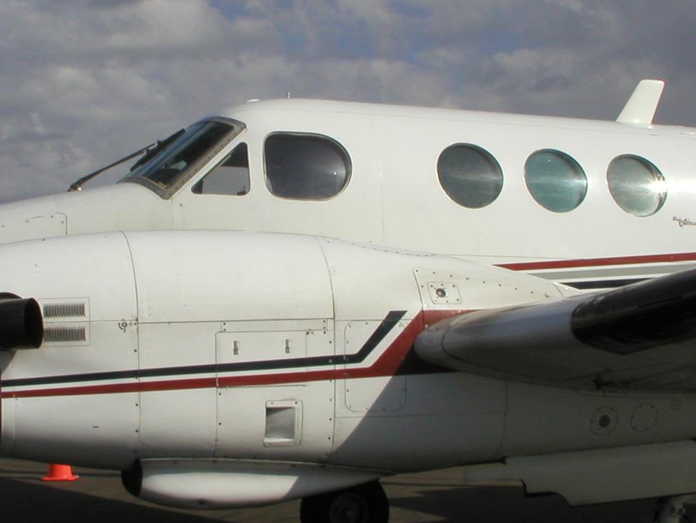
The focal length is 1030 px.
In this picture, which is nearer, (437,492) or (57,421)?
(57,421)

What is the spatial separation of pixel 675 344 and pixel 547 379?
86cm

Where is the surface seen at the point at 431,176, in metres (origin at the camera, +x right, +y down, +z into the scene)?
(0.50, -0.52, 6.37)

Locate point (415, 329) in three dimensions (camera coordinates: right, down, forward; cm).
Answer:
(33, 34, 524)

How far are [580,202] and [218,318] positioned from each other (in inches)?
112

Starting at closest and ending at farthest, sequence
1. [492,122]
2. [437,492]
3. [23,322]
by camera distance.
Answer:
[23,322] → [492,122] → [437,492]

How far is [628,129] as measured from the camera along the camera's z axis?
7.22 m

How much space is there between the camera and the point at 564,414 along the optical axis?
5.54 metres

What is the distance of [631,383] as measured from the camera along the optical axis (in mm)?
5473

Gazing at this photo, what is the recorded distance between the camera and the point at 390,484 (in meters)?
12.2

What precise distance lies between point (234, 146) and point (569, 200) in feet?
7.17

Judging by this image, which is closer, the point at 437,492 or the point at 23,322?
the point at 23,322

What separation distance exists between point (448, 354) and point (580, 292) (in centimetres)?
168

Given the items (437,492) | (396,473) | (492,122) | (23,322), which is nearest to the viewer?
(23,322)

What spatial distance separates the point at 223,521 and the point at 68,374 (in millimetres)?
5306

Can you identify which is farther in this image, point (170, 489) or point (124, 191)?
point (124, 191)

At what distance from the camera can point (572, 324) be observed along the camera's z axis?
4.58 m

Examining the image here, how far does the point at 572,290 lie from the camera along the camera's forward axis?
621 cm

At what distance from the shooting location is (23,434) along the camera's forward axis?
15.2 feet

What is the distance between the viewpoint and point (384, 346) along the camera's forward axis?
203 inches

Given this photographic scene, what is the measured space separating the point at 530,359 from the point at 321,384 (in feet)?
3.27

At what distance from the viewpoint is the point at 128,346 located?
4.74 metres

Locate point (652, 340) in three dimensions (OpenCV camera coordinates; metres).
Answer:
(1.29, 0.33, 4.54)
